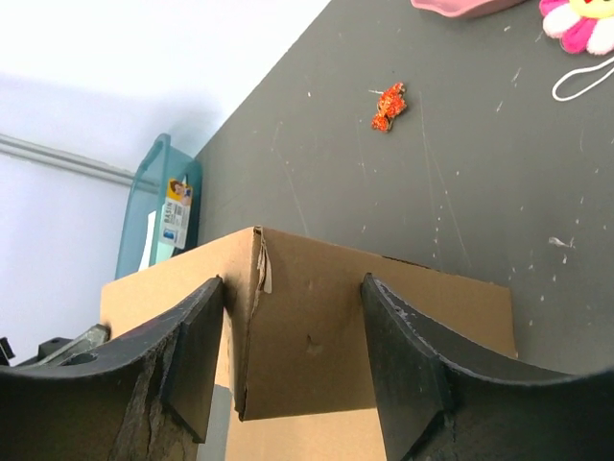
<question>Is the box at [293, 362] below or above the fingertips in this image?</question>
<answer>below</answer>
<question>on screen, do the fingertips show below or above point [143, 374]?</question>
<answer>above</answer>
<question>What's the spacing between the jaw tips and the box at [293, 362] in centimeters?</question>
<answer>3.1</answer>
